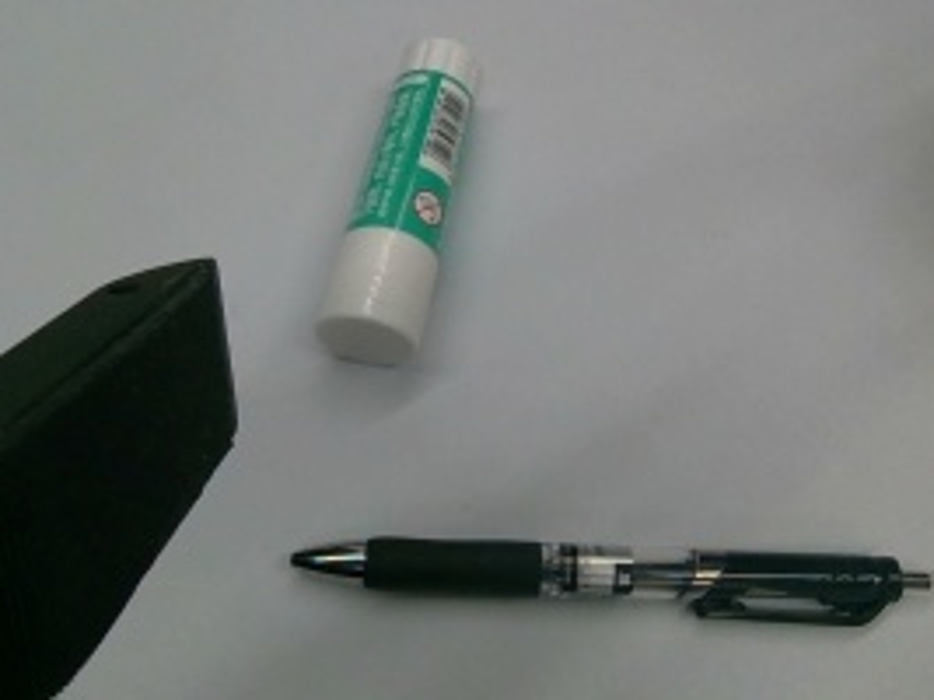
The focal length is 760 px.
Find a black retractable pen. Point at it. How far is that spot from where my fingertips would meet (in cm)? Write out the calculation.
Where the fingertips would meet: at (616, 294), depth ~ 11.2 cm
Black retractable pen: at (613, 575), depth ~ 16.9 cm
Ahead = object depth - fingertip depth = 16.9 - 11.2 = 5.7 cm
Right of the fingertips ~ 0.5 cm
Down from the fingertips ~ 6.4 cm
Distance = sqrt(ahead**2 + right**2 + down**2) = sqrt(5.7**2 + 0.5**2 + 6.4**2) = 8.6 cm
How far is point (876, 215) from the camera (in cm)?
24.6
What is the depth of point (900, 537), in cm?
19.3
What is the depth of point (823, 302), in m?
0.226
